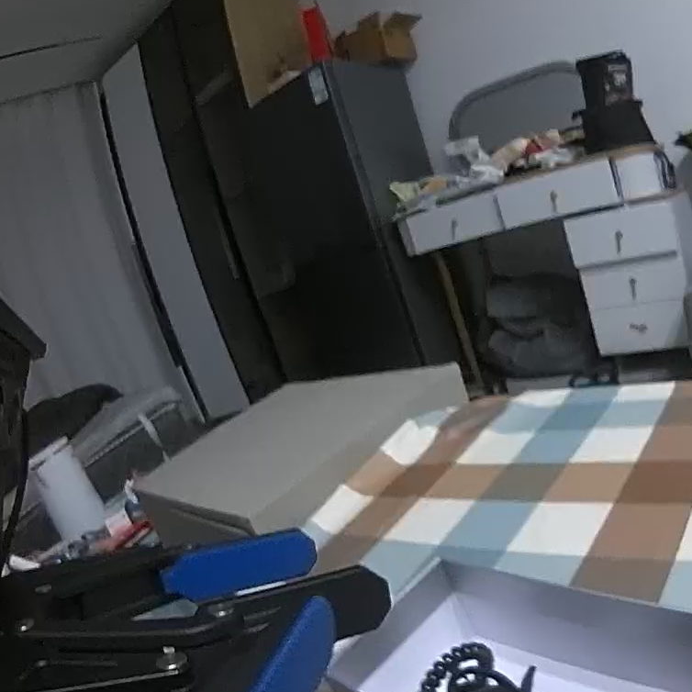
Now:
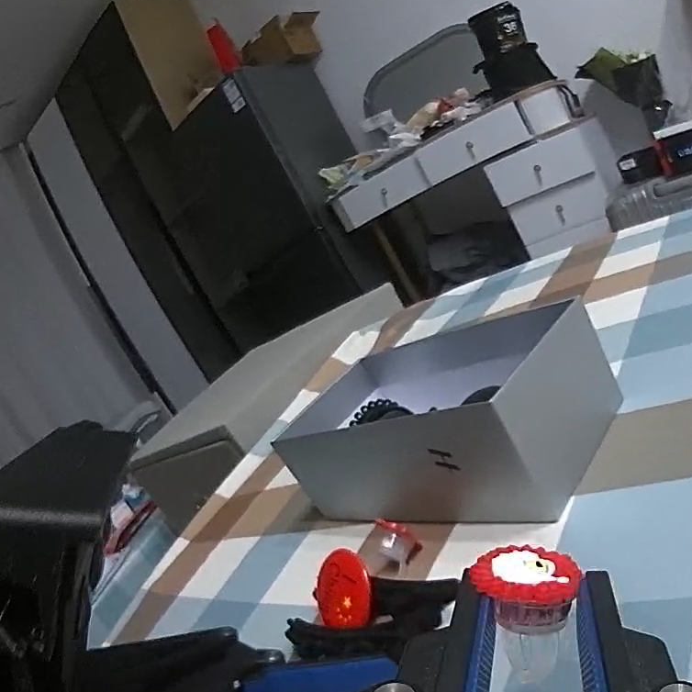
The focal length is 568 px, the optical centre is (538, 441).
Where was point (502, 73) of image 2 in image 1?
[601, 127]
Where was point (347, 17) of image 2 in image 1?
[447, 30]
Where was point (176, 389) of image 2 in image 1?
[202, 370]
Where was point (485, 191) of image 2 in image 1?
[559, 245]
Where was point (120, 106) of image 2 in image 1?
[202, 67]
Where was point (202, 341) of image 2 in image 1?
[237, 325]
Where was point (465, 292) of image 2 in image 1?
[543, 405]
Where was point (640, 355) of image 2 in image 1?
out of view
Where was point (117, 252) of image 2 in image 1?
[169, 217]
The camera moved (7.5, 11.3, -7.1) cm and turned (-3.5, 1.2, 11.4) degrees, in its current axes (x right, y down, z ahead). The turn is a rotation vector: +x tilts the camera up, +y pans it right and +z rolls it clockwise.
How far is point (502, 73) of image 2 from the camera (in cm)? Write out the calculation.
In image 1: (601, 127)
Lens distortion: too large to triangulate
Depth ≈ 152.8 cm
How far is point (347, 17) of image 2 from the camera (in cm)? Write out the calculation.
In image 1: (447, 30)
Lens distortion: too large to triangulate
Depth ≈ 179.5 cm
